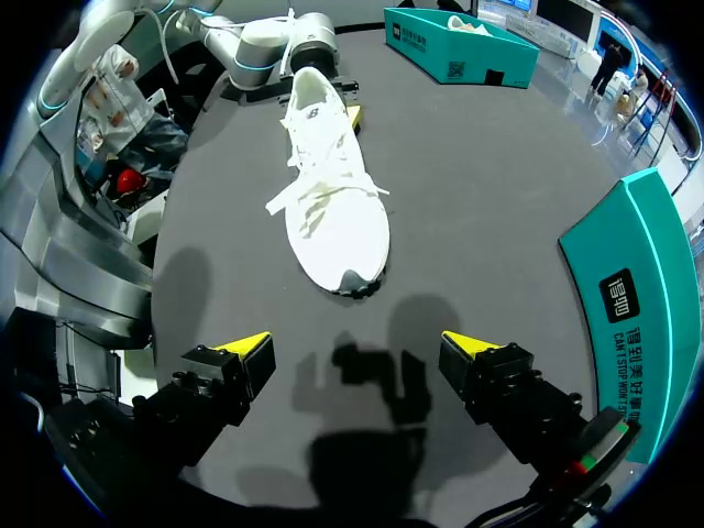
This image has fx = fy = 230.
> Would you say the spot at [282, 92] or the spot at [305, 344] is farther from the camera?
the spot at [282, 92]
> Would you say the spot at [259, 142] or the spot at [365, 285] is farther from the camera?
the spot at [259, 142]
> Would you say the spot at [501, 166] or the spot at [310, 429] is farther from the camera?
the spot at [501, 166]
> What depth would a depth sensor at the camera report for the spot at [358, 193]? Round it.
around 21 cm
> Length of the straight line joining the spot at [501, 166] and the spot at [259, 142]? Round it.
around 41 cm
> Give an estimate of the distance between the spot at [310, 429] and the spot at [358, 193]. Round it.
around 24 cm
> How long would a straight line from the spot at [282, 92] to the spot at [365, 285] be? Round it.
around 51 cm
